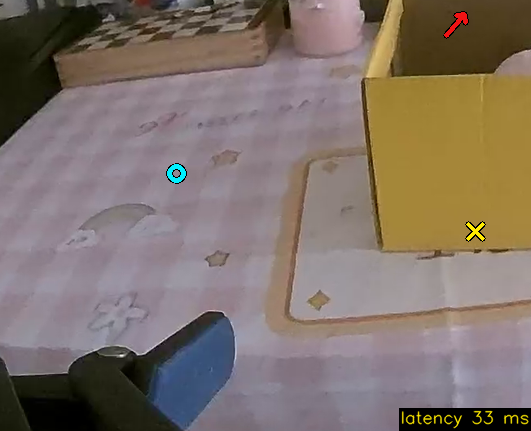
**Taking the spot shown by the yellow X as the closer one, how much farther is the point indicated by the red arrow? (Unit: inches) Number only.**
4.7

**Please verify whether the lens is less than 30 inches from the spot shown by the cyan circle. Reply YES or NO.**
YES

